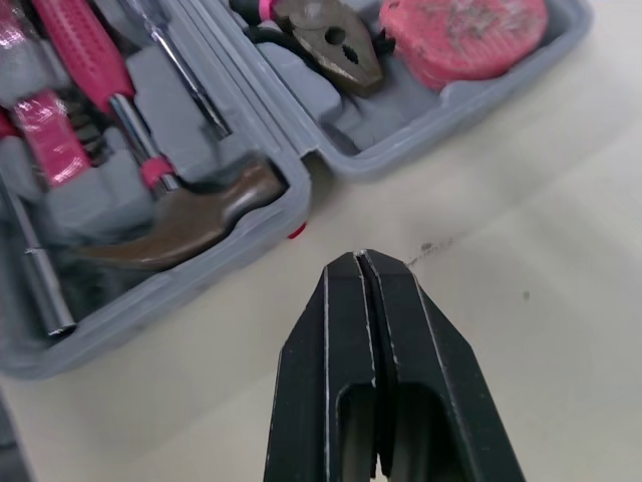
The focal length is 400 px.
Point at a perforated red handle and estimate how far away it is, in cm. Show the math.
Position in the image: (94, 62)
Edge pixels: (63, 61), (107, 34)
Apparent size = sqrt((107 - 63)^2 + (61 - 34)^2) = 52 px
Physical size ≈ 2.2 cm
Depth = focal length * physical size / apparent size = 400 * 2.2 / 52 = 16.9 cm
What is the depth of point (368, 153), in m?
0.137
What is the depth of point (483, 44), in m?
0.145
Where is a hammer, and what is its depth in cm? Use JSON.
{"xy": [193, 221], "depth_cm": 13.9}
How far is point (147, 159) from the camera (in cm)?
15.1
